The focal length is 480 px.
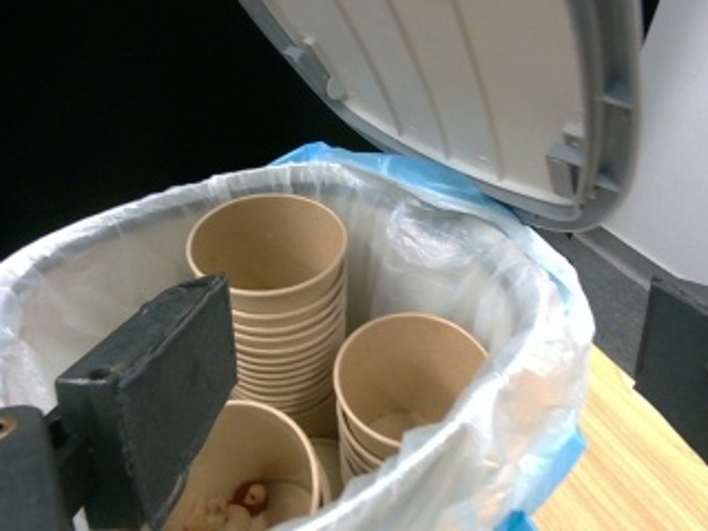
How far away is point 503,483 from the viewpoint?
159mm

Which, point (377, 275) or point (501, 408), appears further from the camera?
point (377, 275)

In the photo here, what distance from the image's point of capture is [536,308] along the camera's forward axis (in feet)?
0.606

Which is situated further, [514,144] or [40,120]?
[40,120]

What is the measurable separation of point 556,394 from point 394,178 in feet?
0.425

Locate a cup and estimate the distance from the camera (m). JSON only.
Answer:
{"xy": [246, 465], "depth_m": 0.233}

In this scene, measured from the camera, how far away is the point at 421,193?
236mm

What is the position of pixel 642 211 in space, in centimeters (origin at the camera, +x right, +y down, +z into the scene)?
(96.8, -18.2, 153.3)

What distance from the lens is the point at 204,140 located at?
1053mm

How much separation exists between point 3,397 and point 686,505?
0.448 metres

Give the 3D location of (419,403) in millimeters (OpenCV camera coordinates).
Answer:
(38, 81, 278)

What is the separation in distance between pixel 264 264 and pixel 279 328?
58 mm

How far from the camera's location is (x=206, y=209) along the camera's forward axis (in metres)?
0.262

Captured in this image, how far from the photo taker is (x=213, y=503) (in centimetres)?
23.5

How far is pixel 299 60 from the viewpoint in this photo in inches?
9.45

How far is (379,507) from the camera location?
0.127 meters

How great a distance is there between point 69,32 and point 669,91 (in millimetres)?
1511

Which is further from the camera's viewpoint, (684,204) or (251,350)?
(684,204)
